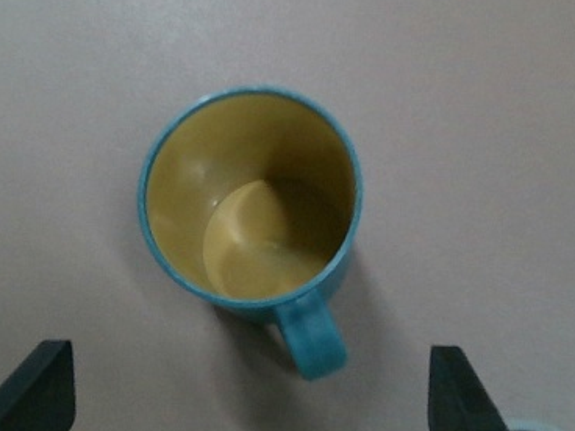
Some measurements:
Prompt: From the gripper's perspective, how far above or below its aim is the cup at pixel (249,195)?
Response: Up: 24 millimeters

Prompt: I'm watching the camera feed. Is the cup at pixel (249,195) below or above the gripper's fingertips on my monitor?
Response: Above

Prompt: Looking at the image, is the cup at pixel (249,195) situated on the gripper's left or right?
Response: Left

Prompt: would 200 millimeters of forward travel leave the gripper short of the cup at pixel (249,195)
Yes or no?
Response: No

